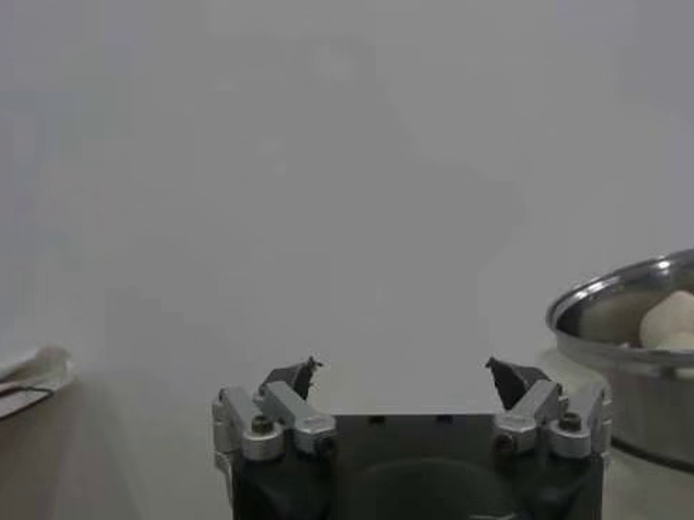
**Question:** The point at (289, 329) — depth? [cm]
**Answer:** 68.5 centimetres.

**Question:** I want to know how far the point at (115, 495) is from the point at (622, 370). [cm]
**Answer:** I get 75.2 centimetres.

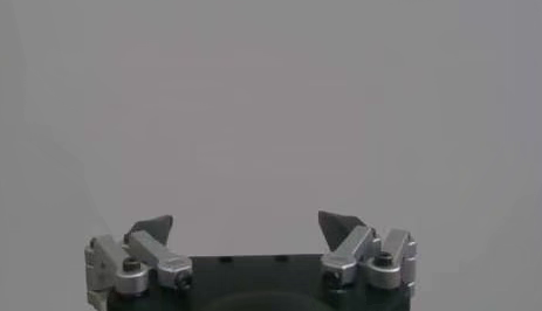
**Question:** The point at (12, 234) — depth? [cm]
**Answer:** 48.5 centimetres.

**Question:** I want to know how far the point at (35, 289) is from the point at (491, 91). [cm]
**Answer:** I get 65.0 centimetres.

